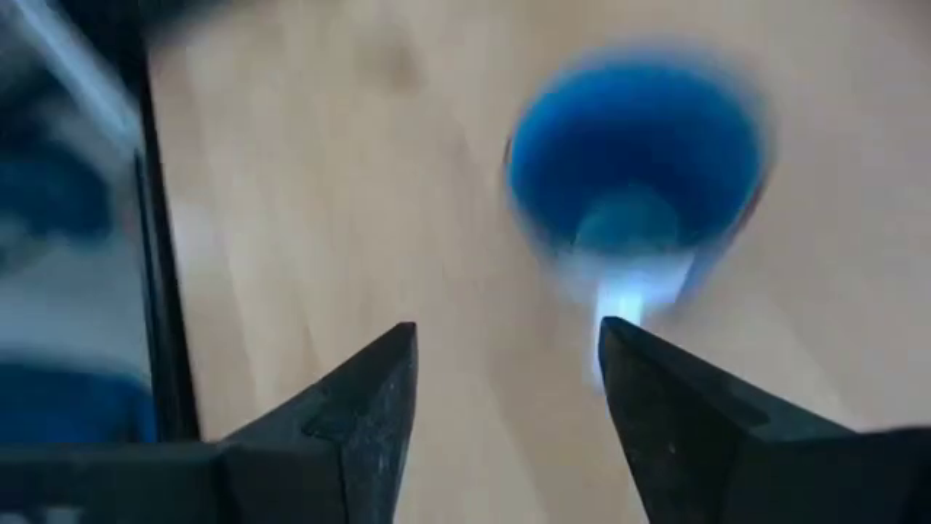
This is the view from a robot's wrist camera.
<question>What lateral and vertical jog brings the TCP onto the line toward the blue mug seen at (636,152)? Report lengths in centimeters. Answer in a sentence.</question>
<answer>The in-plane displacement between the gripper axis and the blue mug seen at (636,152) amounts to 6.2 centimetres to the right and 2.9 centimetres up.</answer>
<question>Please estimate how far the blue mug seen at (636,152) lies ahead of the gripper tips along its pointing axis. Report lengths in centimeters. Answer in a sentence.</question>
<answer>The forward distance from the fingertips along the approach axis to the blue mug seen at (636,152) is 11.0 centimetres.</answer>
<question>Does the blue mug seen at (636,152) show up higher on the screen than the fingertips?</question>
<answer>Yes.</answer>
